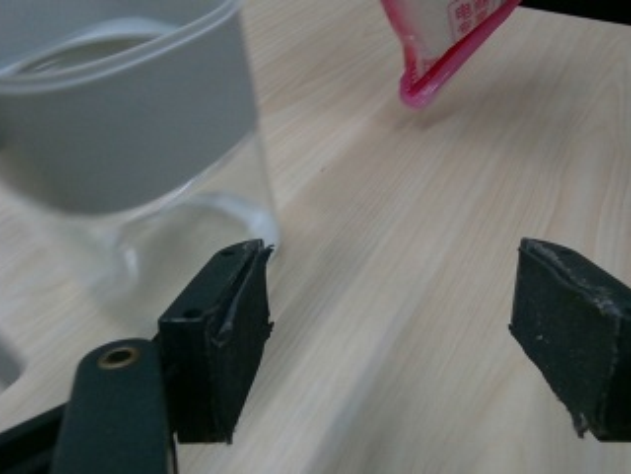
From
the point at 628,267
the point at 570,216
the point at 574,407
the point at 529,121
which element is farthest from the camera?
the point at 529,121

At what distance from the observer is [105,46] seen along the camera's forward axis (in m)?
0.149

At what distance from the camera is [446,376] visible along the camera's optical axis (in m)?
0.147

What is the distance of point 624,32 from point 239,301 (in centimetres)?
40.6

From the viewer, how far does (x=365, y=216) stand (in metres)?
0.204

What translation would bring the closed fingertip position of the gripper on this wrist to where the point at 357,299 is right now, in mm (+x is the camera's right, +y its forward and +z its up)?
(-3, 60, -17)

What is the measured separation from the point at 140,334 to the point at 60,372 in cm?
2.9

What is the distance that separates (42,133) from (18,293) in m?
0.120

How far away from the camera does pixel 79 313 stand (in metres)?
0.179

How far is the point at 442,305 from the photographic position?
0.548ft

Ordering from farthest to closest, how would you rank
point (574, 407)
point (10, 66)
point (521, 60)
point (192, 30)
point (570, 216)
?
point (521, 60)
point (570, 216)
point (10, 66)
point (192, 30)
point (574, 407)

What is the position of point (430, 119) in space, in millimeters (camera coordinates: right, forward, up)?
(71, 256, 72)

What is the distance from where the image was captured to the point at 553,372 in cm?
8.0

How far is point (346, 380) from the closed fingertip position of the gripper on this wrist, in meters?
0.058

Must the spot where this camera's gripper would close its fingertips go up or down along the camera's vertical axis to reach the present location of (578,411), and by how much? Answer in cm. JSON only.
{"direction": "down", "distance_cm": 2.4}

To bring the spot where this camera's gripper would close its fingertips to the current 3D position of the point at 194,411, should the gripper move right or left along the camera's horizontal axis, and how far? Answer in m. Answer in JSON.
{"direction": "left", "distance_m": 0.041}

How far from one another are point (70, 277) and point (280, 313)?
94 mm

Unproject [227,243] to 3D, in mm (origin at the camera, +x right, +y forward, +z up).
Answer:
(-39, 198, -3)

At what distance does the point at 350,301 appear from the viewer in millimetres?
172

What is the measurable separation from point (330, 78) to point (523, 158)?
0.143 meters

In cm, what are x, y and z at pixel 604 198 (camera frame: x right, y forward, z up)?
(14.6, 20.2, 1.9)

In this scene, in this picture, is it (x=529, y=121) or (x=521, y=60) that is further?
(x=521, y=60)

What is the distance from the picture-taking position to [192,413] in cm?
7.3

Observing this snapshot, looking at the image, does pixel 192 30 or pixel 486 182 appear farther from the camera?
pixel 486 182

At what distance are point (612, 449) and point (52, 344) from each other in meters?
0.198

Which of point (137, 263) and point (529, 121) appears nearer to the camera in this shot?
point (137, 263)

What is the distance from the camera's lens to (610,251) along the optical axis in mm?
179
